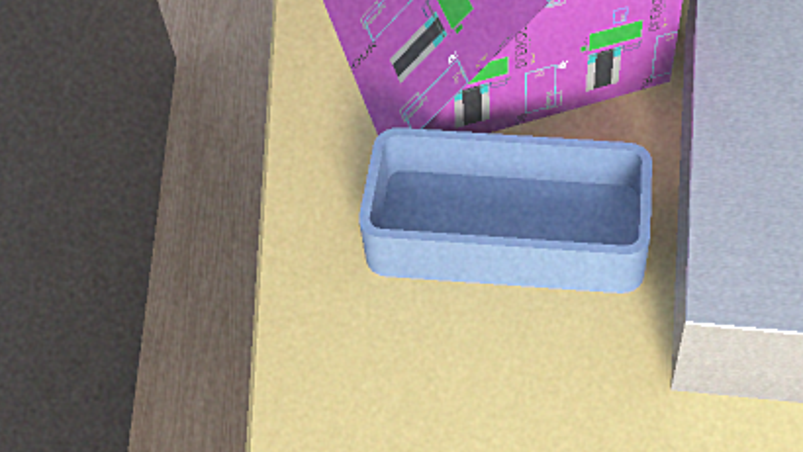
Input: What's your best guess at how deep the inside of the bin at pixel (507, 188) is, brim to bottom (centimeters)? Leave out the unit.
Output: 2.1
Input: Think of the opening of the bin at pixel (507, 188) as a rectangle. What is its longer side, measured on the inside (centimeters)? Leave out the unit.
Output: 9.7
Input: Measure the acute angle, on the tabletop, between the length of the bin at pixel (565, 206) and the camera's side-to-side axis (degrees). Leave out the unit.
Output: 8
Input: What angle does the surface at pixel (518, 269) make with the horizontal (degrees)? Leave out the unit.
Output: 90
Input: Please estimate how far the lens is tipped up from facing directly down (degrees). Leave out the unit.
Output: 37
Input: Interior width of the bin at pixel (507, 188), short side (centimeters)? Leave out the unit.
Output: 4.4
